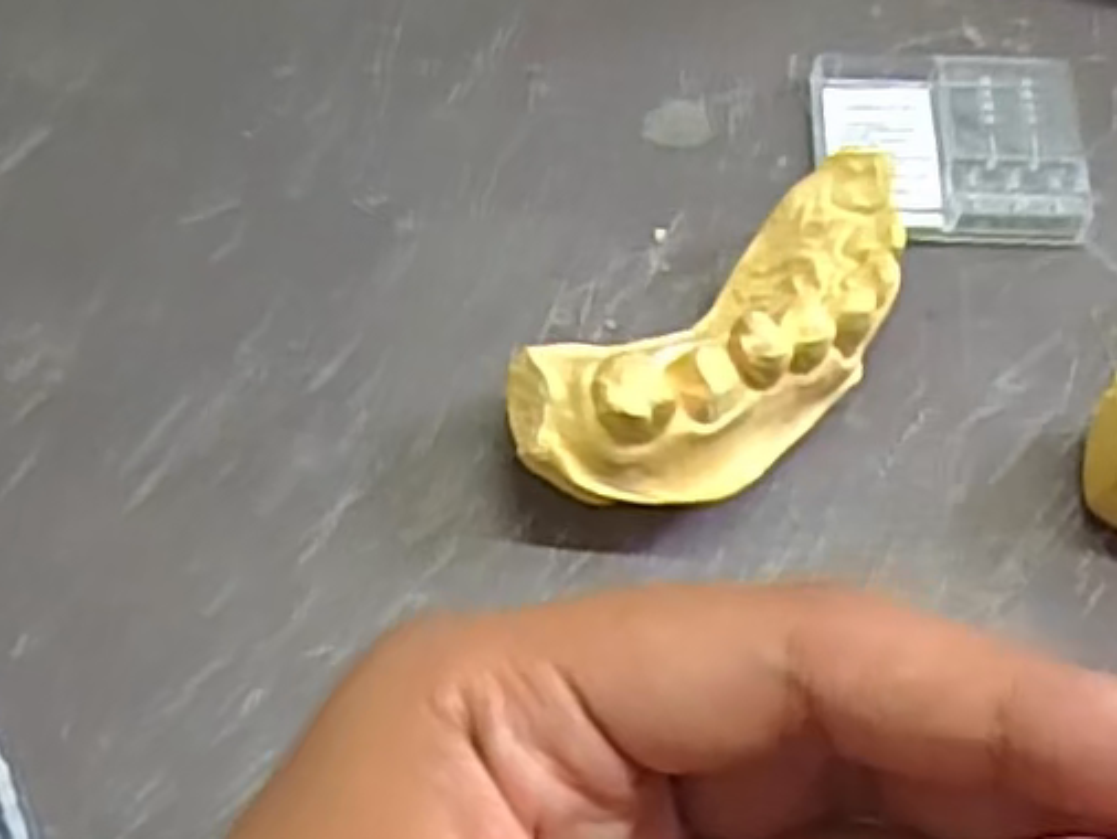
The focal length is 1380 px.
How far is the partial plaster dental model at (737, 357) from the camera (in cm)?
20.7
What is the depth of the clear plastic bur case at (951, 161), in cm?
23.5
